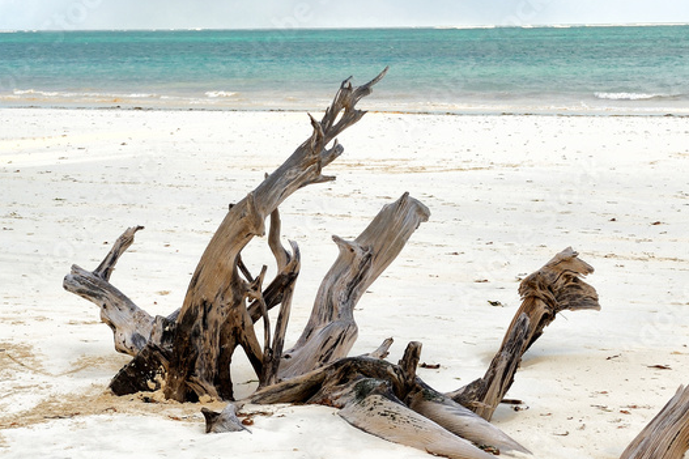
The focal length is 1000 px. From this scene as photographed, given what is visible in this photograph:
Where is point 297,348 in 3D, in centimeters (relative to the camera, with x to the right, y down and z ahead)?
(-23, 59, 492)

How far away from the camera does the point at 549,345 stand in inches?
235

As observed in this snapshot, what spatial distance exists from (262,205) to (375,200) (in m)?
6.87

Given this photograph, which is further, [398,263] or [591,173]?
[591,173]

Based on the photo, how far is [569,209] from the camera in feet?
34.3

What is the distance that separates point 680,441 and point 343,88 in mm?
1960

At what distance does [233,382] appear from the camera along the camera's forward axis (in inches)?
203

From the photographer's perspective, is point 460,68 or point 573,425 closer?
point 573,425

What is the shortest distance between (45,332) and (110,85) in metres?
33.3

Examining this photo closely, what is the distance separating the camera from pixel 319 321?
500 centimetres

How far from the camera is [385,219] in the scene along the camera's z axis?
5.12 metres

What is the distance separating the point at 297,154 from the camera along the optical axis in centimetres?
449

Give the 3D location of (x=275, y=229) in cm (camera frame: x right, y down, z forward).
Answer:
(-33, 0, 475)

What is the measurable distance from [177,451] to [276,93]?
29610mm

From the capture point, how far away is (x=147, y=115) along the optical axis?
23257 millimetres

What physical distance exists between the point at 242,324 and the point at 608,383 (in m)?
1.97

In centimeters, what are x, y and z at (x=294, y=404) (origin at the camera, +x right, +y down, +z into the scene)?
(-22, 79, 449)

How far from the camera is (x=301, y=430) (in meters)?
4.12

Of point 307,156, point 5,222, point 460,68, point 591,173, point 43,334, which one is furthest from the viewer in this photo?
point 460,68

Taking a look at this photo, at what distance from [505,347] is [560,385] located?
0.67 metres

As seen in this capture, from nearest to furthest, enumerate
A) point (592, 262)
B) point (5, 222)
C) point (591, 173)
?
point (592, 262), point (5, 222), point (591, 173)

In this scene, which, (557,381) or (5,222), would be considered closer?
(557,381)

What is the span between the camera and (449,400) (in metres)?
4.40
